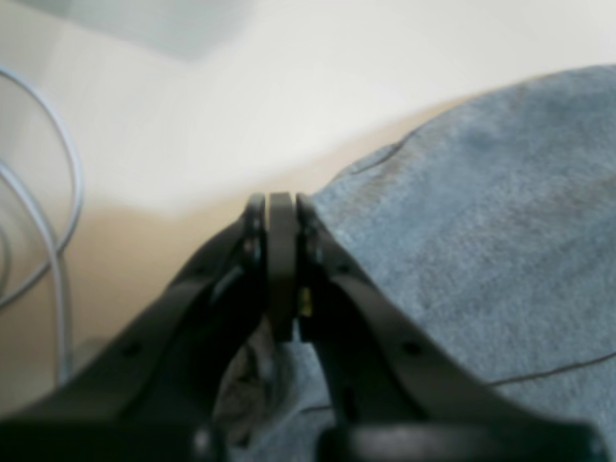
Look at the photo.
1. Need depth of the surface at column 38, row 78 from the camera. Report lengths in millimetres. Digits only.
188
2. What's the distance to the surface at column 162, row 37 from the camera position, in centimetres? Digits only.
19.8
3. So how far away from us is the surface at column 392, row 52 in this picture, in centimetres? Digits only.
21.1
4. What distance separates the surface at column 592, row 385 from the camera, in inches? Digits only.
8.1
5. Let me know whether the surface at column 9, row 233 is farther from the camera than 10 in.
no
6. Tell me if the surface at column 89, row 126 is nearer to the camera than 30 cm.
yes
